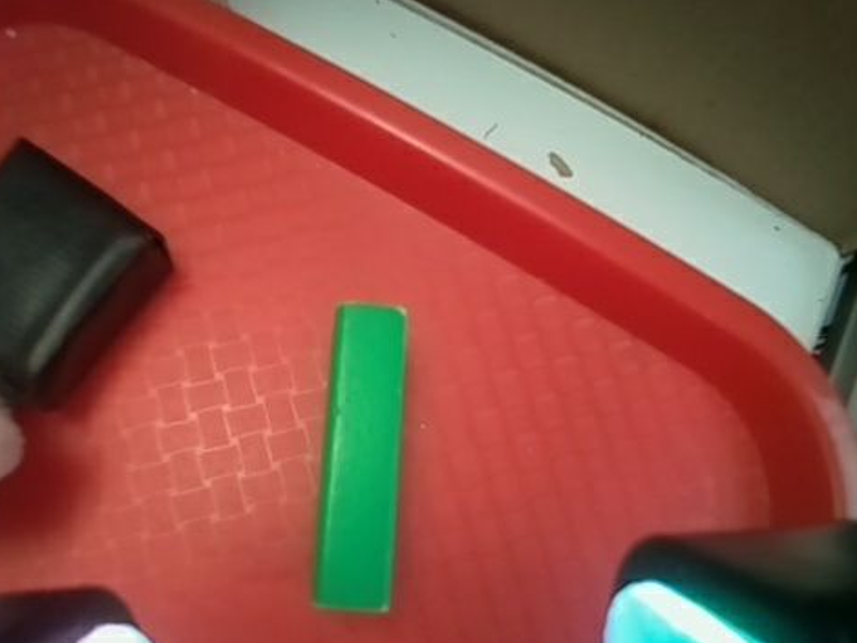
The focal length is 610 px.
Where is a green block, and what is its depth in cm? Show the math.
Position in the image: (360, 455)
Edges: (352, 610), (371, 303)
Size in the image = sqrt((371 - 352)^2 + (610 - 303)^2) = 308 px
Real size ≈ 6.4 cm
Distance from the camera = focal length * real size / size in the image = 610 * 6.4 / 308 = 12.7 cm
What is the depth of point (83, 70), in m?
0.158
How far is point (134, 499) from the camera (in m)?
0.141
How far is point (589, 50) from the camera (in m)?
0.163
